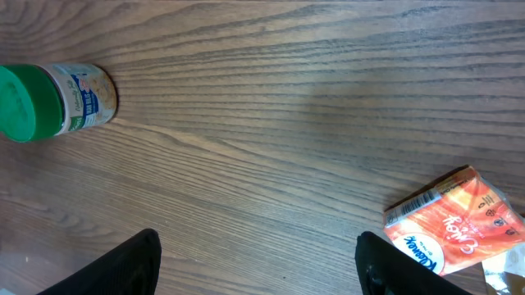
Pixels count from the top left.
Which way should the orange packet at pixel 454,225 slide to reach the farther side edge of the photo, right or left? Return JSON.
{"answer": "left"}

If the jar at pixel 57,95 got shoved toward the orange packet at pixel 454,225, would it move to the right from the camera's view? Return JSON.
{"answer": "yes"}

Is the statement 'the jar at pixel 57,95 is to the right of the gripper, as the camera sees it' false or true? Return JSON.
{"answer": "false"}

If the photo is rotated 90 degrees clockwise, which ends up farther left: the jar at pixel 57,95 or the orange packet at pixel 454,225? Return JSON.
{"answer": "the orange packet"}

